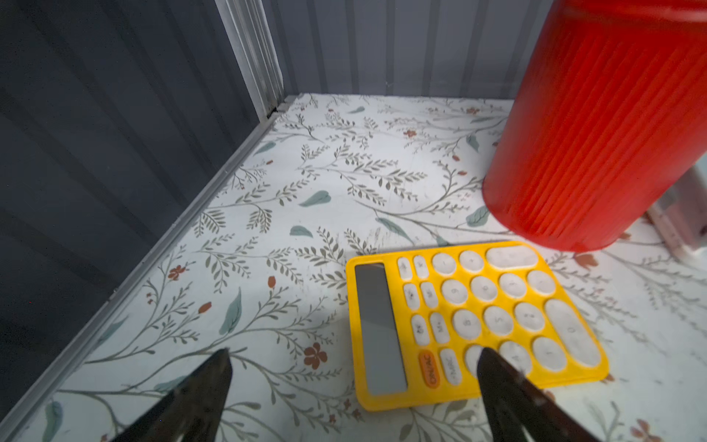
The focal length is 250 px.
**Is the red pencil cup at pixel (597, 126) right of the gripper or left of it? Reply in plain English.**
To grasp the red pencil cup at pixel (597, 126), the jaws have to slide right.

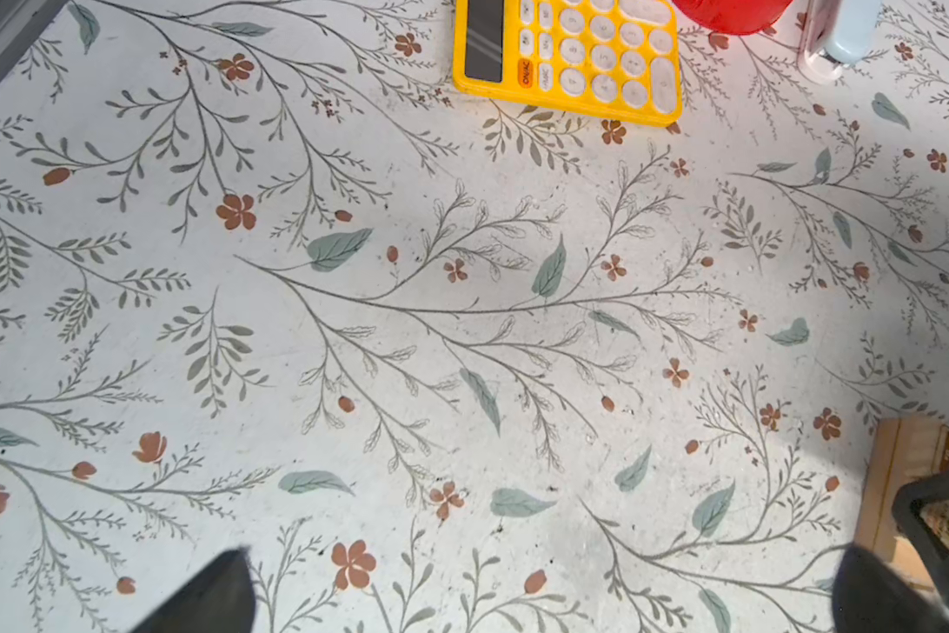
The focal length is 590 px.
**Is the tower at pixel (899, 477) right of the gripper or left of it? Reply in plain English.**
To grasp the tower at pixel (899, 477), the jaws have to slide right.

